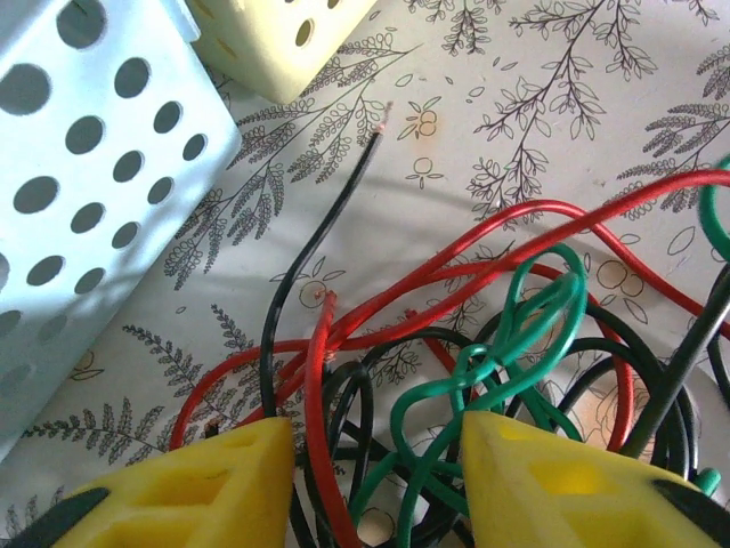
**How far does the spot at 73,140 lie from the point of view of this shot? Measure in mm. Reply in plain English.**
I'd estimate 84 mm.

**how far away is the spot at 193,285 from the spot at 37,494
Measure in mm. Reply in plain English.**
74 mm or so.

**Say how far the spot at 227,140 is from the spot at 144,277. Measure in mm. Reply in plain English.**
About 50 mm, straight-line.

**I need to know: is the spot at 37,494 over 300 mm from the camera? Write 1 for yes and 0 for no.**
0

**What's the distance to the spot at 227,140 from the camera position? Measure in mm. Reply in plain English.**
131 mm, roughly.

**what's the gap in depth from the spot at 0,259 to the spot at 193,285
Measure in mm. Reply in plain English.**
Roughly 51 mm farther from the camera.

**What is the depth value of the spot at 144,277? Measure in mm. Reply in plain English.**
About 138 mm.

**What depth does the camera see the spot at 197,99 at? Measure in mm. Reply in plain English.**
The camera is 109 mm from the spot at 197,99.

